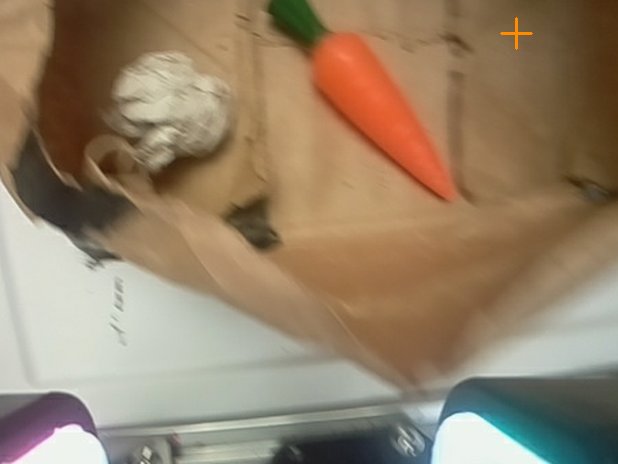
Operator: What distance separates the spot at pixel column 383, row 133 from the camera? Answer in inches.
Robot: about 8.7 in
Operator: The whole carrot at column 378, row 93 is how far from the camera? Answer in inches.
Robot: about 8.6 in
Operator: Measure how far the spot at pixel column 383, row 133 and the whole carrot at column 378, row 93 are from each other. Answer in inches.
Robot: about 0.7 in
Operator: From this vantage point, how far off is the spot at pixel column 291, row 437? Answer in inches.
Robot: about 9.4 in
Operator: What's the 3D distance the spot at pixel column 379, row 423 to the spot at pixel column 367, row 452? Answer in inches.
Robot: about 0.7 in
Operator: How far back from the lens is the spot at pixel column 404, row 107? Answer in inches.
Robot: about 8.7 in
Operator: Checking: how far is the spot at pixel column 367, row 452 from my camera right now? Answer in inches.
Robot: about 9.4 in
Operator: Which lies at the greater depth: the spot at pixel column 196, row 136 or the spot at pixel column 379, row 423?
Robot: the spot at pixel column 379, row 423
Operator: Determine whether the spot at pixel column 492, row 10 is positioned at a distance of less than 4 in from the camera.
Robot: no
